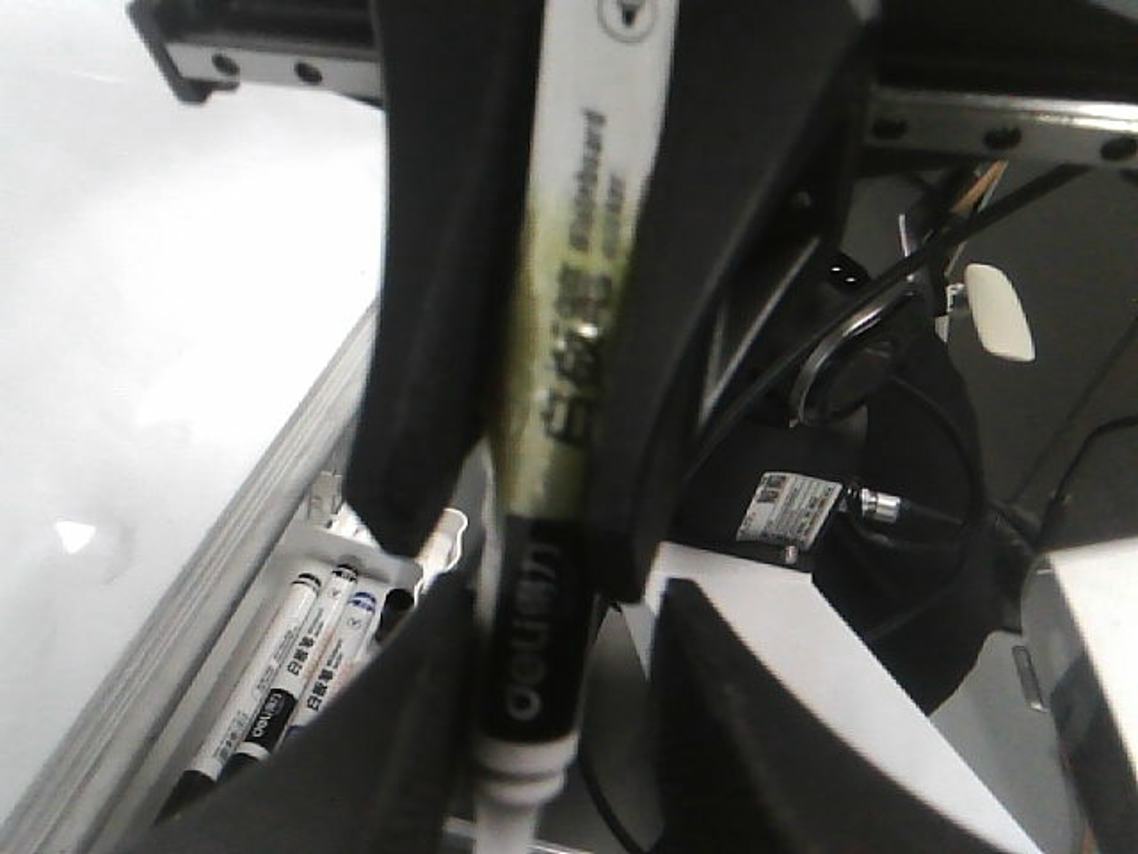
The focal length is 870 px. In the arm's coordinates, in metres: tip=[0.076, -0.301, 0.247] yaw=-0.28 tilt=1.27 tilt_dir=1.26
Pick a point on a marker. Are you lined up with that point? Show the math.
Marker: pixel (569, 322)
Spot straight below the gripper: (567, 641)
Gap right in the image ≈ -0.008 m
Gap up in the image ≈ 0.005 m
Image right, in the arm's axes = (cos(yaw), sin(yaw)) = (cos(-0.28), sin(-0.28)) = (0.961, -0.276)
Image up, in the arm's axes = (-sin(yaw), cos(yaw)) = (0.276, 0.961)
Move = gap right × image right + gap up × image up = -0.008 × (0.961, -0.276) + 0.005 × (0.276, 0.961) = (-0.006, 0.007) m
New position = tip + move = (0.076, -0.301) + (-0.006, 0.007) = (0.070, -0.294) m
Distance to move = √((-0.006)² + 0.007²) = 0.009 m
Lined up (within 0.02 m)? 0.009 < 0.02, so yes
